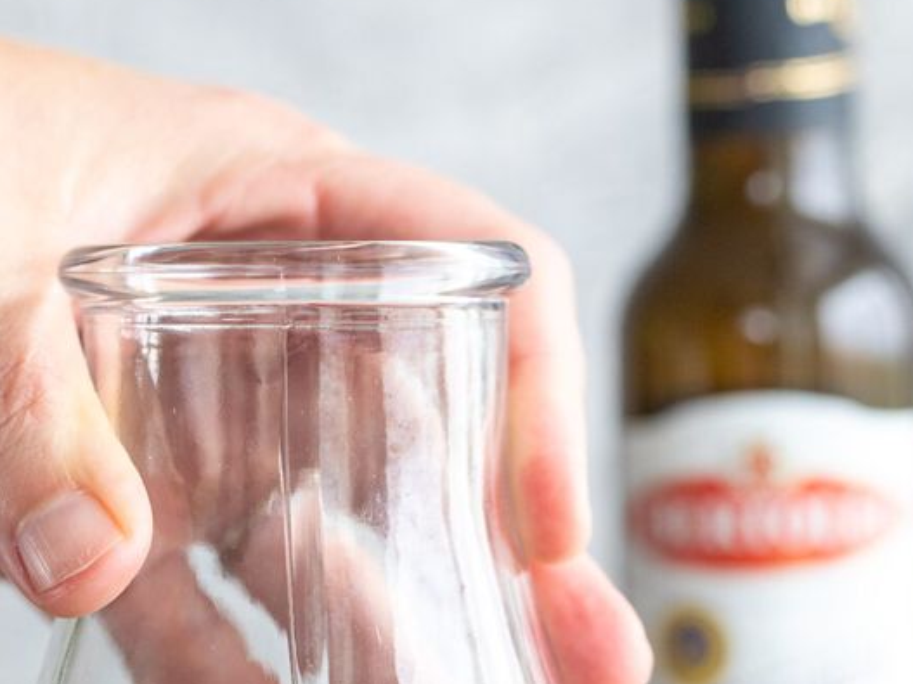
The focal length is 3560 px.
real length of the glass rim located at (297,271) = 6.6 centimetres
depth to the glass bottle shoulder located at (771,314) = 73.7 centimetres
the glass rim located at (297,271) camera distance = 49.7 centimetres
